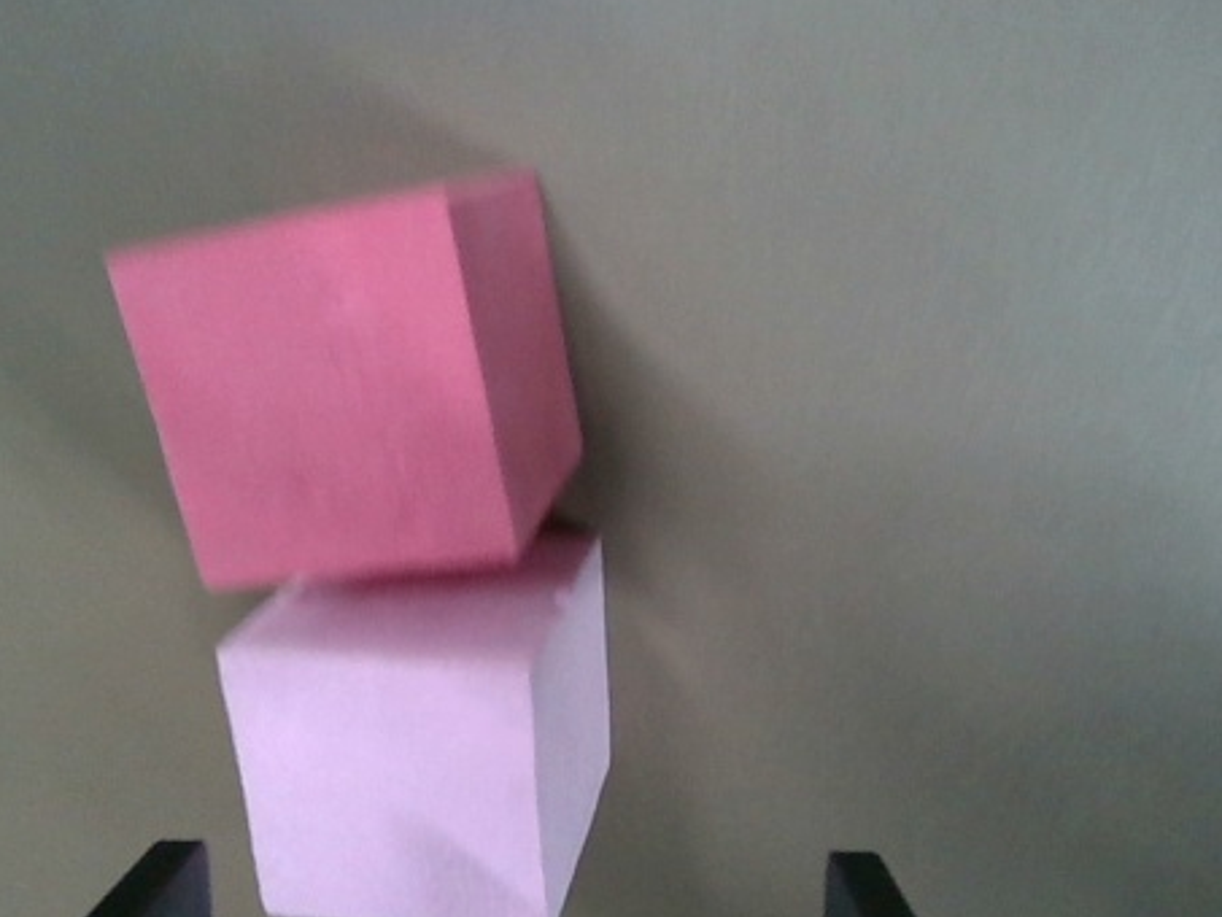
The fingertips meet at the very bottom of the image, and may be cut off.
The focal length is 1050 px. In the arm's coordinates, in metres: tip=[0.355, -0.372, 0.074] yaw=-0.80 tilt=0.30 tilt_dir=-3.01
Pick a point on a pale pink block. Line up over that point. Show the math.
Pale pink block: at (419, 724)
Where the gripper would land: (559, 793)
Error right in the image ≈ -0.022 m
Error up in the image ≈ 0.017 m
Image right, in the arm's axes = (cos(yaw), sin(yaw)) = (cos(-0.80), sin(-0.80)) = (0.697, -0.717)
Image up, in the arm's axes = (-sin(yaw), cos(yaw)) = (0.717, 0.697)
Move = error right × image right + error up × image up = -0.022 × (0.697, -0.717) + 0.017 × (0.717, 0.697) = (-0.003, 0.028) m
Target = tip + move = (0.355, -0.372) + (-0.003, 0.028) = (0.352, -0.344) m
Length of the move = √((-0.003)² + 0.028²) = 0.028 m
Already lined up (within 0.02 m)? 0.028 ≥ 0.02, so no
